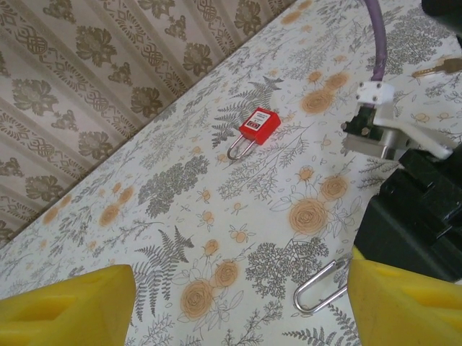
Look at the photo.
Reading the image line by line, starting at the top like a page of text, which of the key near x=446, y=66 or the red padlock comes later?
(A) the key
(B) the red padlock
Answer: B
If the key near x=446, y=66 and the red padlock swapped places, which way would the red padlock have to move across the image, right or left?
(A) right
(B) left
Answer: A
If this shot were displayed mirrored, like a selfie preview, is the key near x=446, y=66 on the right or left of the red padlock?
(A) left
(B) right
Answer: A
